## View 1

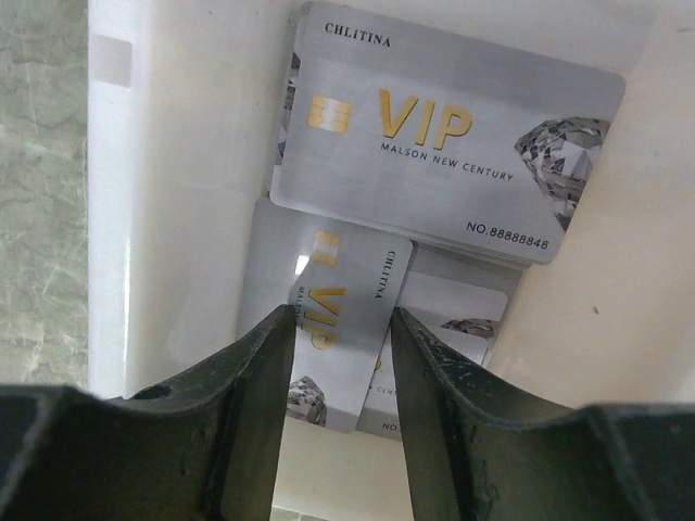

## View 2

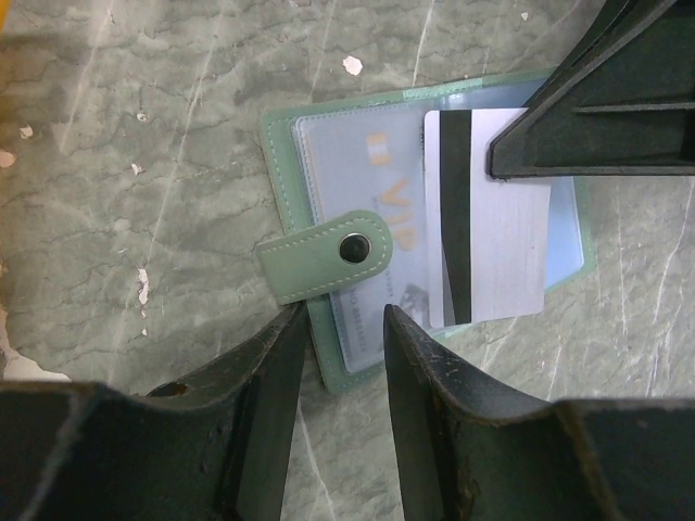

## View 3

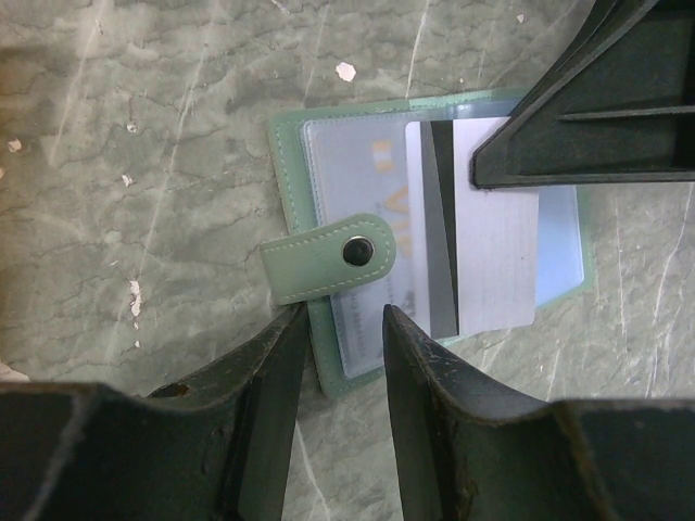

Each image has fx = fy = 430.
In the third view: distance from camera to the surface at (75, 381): 13 cm
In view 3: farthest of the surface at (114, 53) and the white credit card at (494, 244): The white credit card at (494, 244)
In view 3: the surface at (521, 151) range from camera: 16 cm
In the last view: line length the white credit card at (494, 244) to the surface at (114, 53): 15 cm
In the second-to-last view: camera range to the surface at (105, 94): 12 cm
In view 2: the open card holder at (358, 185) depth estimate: 16 cm
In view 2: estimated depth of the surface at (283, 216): 15 cm
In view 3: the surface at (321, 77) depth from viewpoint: 15 cm
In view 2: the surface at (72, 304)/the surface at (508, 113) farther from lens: The surface at (508, 113)
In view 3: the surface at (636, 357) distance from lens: 26 cm
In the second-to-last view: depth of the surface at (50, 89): 11 cm
